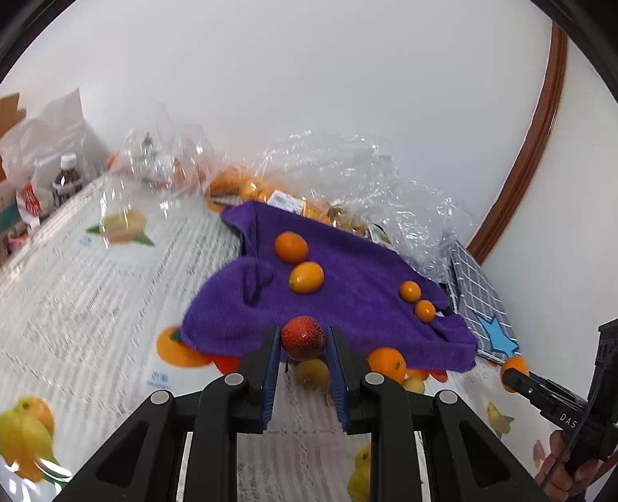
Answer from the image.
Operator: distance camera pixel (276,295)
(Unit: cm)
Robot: around 24.4 cm
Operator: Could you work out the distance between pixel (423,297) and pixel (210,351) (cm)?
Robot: around 34.5 cm
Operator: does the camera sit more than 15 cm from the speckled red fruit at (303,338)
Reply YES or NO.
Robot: NO
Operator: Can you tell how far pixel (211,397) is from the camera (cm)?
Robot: around 6.4 cm
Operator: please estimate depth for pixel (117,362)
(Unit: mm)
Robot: around 115 mm
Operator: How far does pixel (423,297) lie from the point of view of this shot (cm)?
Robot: around 37.7 cm
